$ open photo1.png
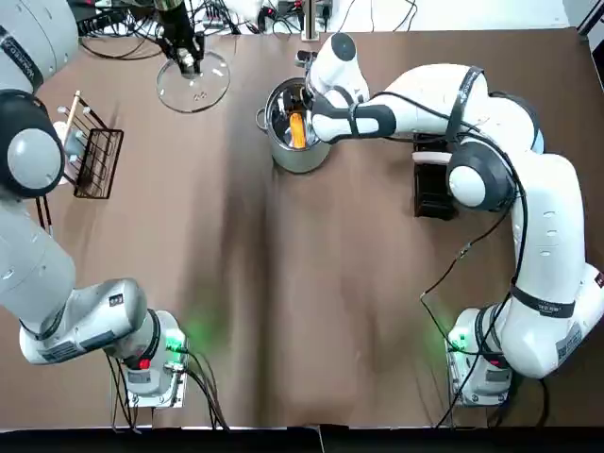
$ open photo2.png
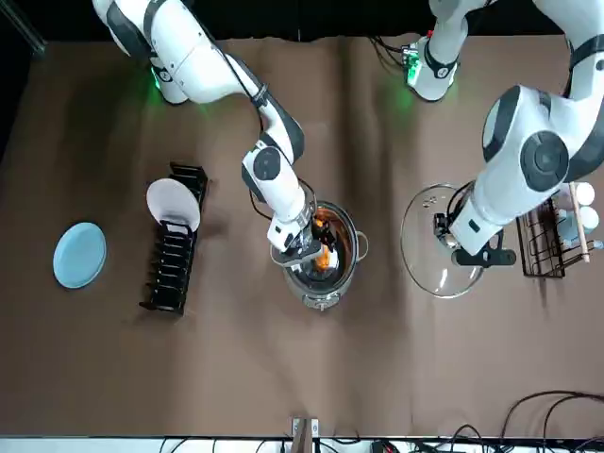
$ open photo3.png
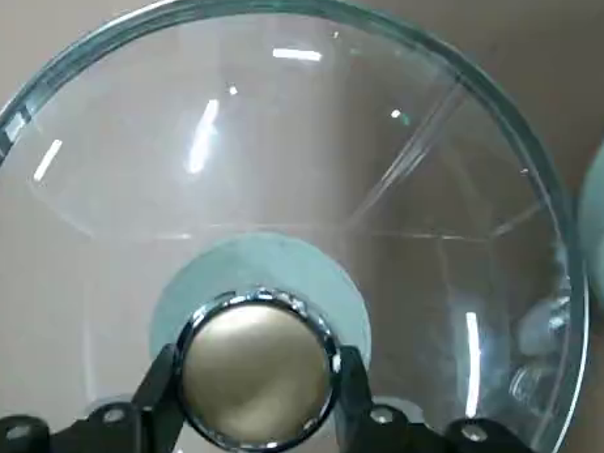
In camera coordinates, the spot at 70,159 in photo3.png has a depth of 20.7 centimetres.
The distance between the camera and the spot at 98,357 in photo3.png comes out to 22.9 centimetres.
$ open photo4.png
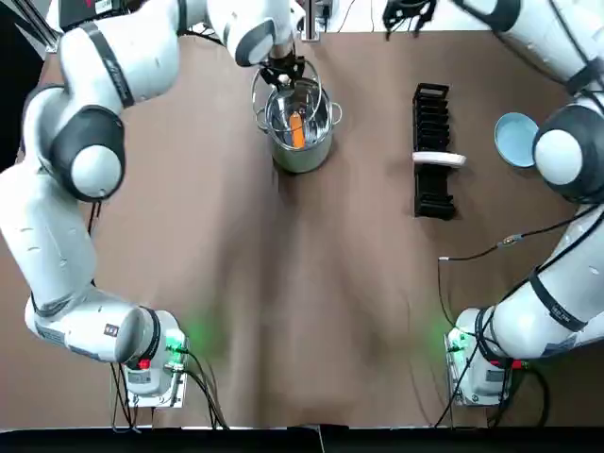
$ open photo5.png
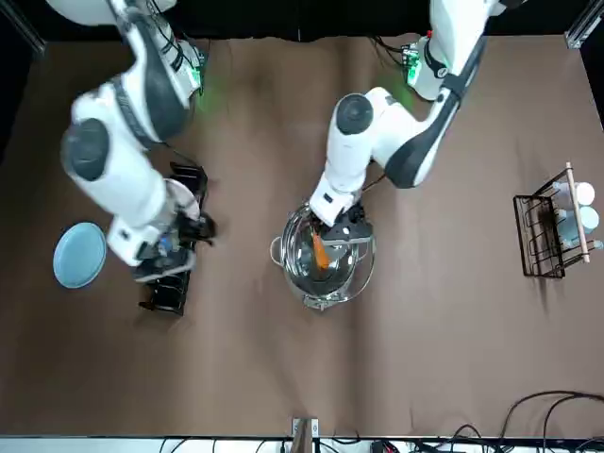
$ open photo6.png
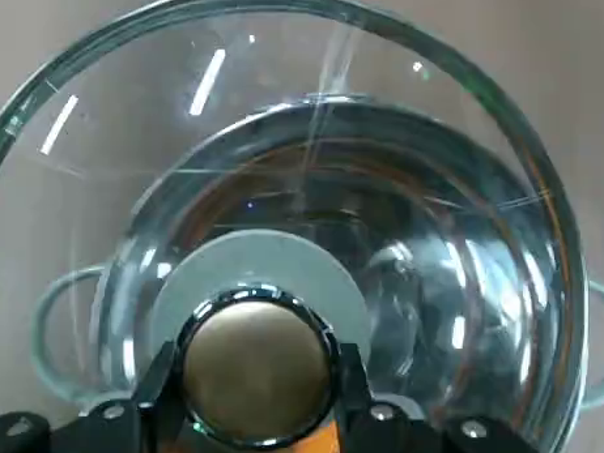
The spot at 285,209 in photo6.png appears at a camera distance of 23.2 centimetres.
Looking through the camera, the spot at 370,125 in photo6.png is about 22.1 centimetres away.
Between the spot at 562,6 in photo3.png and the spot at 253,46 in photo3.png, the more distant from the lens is the spot at 562,6 in photo3.png.
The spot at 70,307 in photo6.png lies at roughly 32.8 centimetres from the camera.
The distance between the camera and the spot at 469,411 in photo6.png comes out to 22.5 centimetres.
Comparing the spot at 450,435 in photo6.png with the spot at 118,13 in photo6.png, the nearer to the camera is the spot at 450,435 in photo6.png.
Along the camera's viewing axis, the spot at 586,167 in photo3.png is 41.5 centimetres out.
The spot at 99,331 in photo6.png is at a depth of 22.8 centimetres.
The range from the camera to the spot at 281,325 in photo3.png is 13.8 centimetres.
